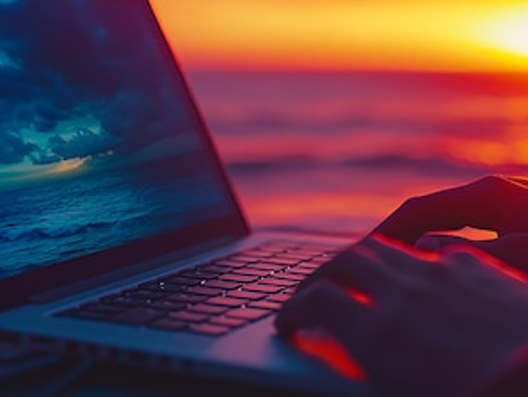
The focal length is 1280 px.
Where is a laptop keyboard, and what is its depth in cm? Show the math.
Position in the image: (210, 291)
Edges: (61, 315), (331, 255)
Apparent size = sqrt((331 - 61)^2 + (315 - 255)^2) = 277 px
Physical size ≈ 14.1 cm
Depth = focal length * physical size / apparent size = 1280 * 14.1 / 277 = 65.2 cm
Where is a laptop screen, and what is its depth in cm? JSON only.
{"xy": [50, 120], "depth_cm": 73.1}
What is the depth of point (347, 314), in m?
0.526
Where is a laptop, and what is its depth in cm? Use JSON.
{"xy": [79, 170], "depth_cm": 73.7}
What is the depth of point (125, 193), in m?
0.758
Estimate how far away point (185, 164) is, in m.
0.824
